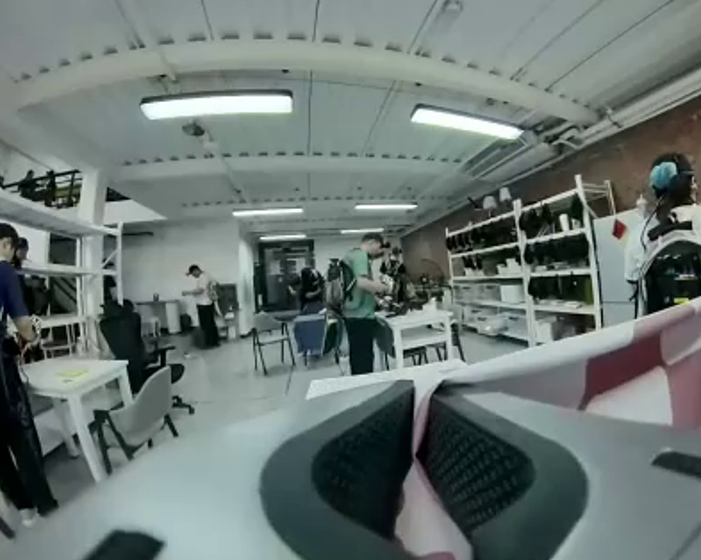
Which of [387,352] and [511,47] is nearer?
[511,47]

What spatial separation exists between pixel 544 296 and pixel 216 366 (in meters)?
4.647

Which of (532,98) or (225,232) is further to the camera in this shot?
(225,232)

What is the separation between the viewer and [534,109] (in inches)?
75.00

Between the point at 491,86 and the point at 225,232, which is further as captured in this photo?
the point at 225,232

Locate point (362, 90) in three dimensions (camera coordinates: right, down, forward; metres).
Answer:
(0.048, -1.689, 2.063)

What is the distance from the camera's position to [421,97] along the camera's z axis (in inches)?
83.77

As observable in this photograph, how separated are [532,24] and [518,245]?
100.65 inches

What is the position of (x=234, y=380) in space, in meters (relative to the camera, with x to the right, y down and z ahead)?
(-1.514, 1.301, 3.411)

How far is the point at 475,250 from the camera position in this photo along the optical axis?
3.967 metres

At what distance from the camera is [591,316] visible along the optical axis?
2.180m

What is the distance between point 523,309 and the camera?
3148 millimetres

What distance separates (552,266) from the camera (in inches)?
102.66

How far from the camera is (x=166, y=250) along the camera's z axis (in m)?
4.974

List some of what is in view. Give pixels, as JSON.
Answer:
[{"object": "tablecloth", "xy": [625, 355]}]

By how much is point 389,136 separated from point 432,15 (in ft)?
5.669

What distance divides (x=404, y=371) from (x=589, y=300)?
2.366 meters

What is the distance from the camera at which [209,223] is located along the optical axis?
5080 mm
